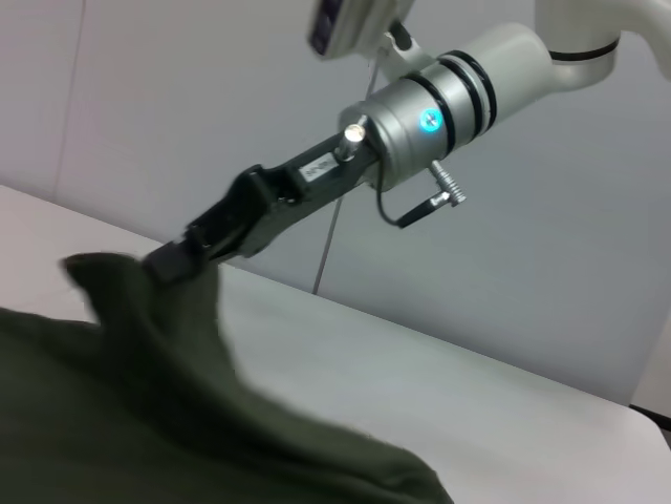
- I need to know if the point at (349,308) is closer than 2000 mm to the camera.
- yes
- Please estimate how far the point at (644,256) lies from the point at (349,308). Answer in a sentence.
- As the crow flies, the point at (644,256) to the point at (349,308) is 331 mm.
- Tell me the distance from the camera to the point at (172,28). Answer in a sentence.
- The camera is separated from the point at (172,28) by 789 mm.
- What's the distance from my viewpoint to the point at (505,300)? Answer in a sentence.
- Seen from the camera, the point at (505,300) lies at a depth of 744 mm.
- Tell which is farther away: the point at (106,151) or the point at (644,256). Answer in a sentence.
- Given the point at (106,151) and the point at (644,256), the farther one from the lens is the point at (106,151).
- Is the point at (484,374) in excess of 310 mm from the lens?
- yes
